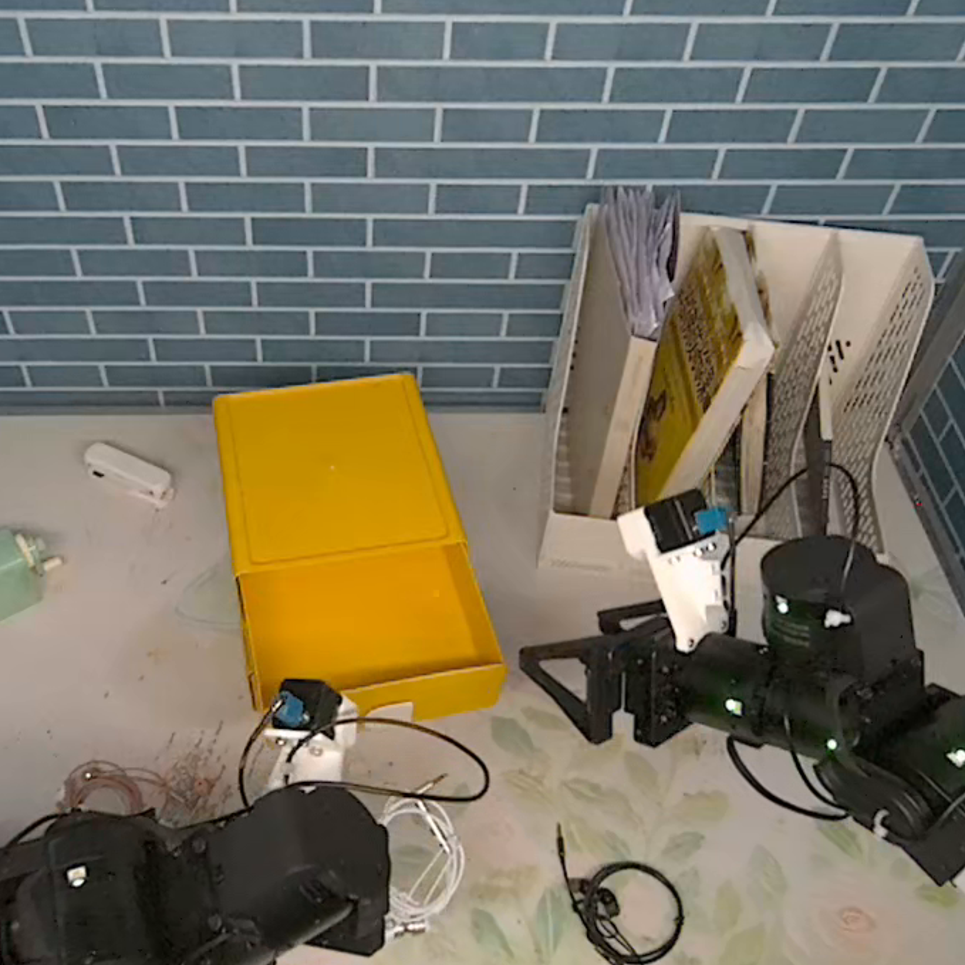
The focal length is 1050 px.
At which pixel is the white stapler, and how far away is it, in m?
(107, 464), 1.151 m
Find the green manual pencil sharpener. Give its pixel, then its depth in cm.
(2, 570), 99.7 cm
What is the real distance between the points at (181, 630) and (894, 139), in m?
0.846
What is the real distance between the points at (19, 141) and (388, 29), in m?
0.369
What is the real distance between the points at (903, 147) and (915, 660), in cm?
67.2
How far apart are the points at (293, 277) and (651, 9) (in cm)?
43.5
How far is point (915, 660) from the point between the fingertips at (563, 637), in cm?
23.0
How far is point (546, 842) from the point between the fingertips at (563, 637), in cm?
28.1
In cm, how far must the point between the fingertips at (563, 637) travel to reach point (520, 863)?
28.2
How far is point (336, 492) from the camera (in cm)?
87.4
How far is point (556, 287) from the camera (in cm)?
113.8
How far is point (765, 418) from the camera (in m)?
1.028
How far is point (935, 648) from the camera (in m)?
1.052
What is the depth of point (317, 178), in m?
1.036
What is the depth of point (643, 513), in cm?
63.9
